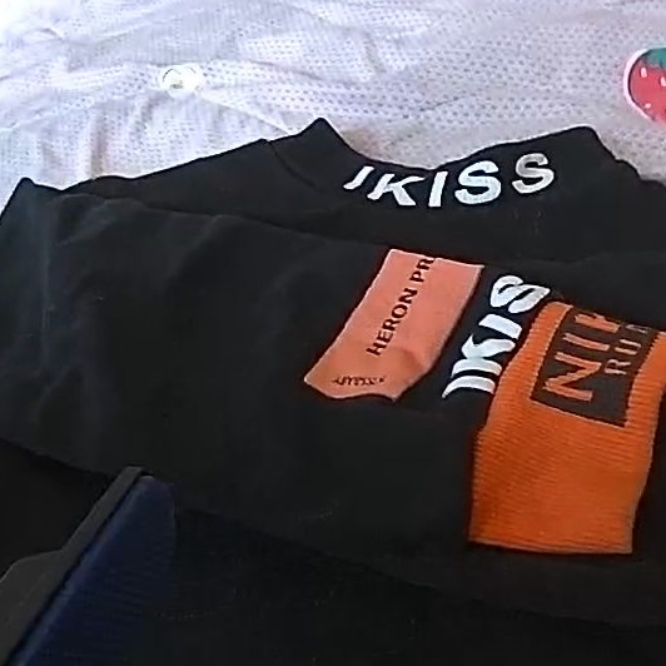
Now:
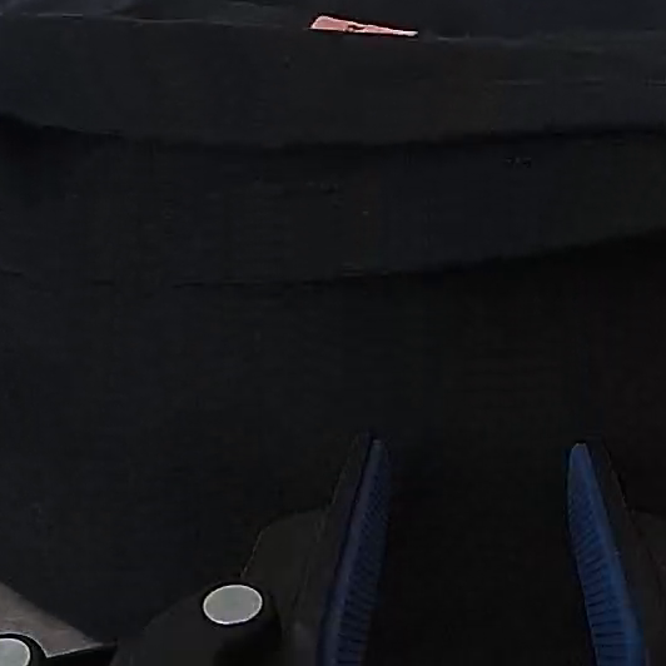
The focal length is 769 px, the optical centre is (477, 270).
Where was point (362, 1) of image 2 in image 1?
[420, 227]
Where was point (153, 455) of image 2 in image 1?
[366, 660]
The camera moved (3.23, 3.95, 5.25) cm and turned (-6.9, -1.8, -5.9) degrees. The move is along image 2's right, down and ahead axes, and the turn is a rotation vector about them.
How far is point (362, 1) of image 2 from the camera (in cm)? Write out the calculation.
In image 1: (420, 227)
Lens distortion: too large to triangulate
Depth by eye ~ 26.7 cm
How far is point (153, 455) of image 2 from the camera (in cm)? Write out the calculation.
In image 1: (366, 660)
Lens distortion: too large to triangulate
Depth by eye ~ 14.1 cm
